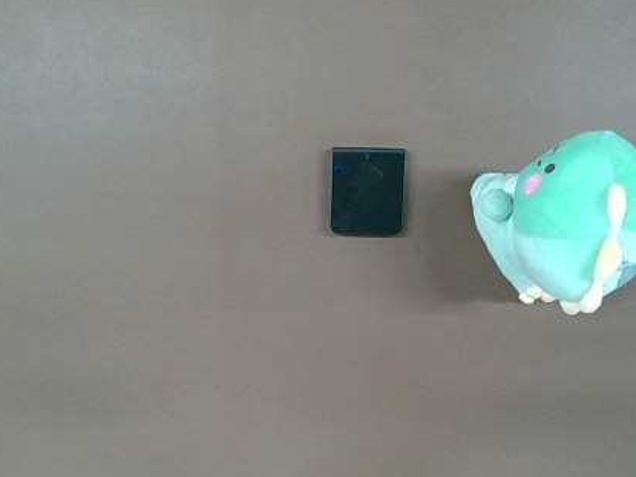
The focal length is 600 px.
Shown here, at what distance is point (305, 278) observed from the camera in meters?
0.61

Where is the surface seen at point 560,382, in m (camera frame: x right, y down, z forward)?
(0.255, 0.152, 0.613)

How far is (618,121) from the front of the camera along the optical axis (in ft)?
1.90

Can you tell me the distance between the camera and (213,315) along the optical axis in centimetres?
62.3

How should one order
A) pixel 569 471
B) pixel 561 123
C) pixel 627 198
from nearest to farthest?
1. pixel 627 198
2. pixel 561 123
3. pixel 569 471

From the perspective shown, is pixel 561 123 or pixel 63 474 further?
pixel 63 474

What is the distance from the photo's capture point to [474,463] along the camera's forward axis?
63.0 centimetres

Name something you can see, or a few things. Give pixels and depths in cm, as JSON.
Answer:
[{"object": "phone", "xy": [367, 192], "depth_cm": 59.6}]

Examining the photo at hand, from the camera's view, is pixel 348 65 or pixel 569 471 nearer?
pixel 348 65

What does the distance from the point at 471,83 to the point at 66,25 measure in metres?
0.40

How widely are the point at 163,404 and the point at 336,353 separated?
7.88 inches

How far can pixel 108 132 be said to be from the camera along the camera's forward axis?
0.60m

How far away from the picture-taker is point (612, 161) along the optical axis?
418 millimetres

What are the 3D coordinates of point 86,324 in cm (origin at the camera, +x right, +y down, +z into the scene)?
(-25.0, 9.3, 63.1)

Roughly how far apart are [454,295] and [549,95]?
0.695 ft

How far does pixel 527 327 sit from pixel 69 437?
517mm

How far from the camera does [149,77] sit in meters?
0.59

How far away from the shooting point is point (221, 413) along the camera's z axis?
63.6cm
